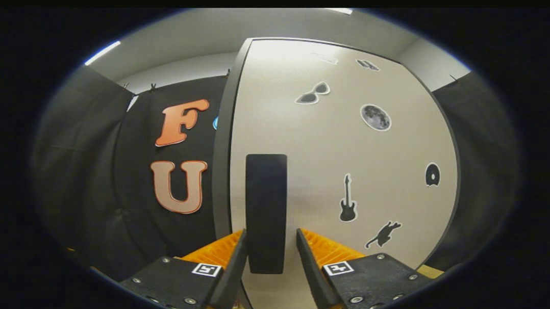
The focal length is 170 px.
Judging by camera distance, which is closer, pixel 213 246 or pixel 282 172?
pixel 213 246

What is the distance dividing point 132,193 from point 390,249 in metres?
1.112

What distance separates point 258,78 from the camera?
197mm

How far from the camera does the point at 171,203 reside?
2.178 ft

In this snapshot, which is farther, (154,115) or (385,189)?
(154,115)

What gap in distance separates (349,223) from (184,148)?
790mm

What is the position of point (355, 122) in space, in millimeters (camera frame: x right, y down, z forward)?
(100, -46, 180)

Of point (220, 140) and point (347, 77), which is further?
point (347, 77)

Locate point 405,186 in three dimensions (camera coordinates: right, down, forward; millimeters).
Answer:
(174, 43, 159)

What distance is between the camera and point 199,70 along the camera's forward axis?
123.0 centimetres

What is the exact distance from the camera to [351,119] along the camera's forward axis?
0.181 metres

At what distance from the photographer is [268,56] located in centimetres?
21.6

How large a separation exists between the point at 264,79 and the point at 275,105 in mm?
52

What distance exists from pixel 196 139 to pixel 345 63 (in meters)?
0.729

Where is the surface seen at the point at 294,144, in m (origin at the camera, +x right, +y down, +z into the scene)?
(0.021, -0.012, 0.170)

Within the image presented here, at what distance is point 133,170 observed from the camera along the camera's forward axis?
2.206 feet

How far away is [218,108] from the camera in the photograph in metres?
0.795

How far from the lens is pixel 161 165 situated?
696mm

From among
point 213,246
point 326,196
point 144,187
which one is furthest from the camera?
point 144,187

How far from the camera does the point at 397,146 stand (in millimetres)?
173

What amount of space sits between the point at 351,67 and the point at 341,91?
0.081m

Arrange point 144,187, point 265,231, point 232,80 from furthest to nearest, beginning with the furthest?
point 144,187
point 232,80
point 265,231

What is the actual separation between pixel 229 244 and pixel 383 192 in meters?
0.178
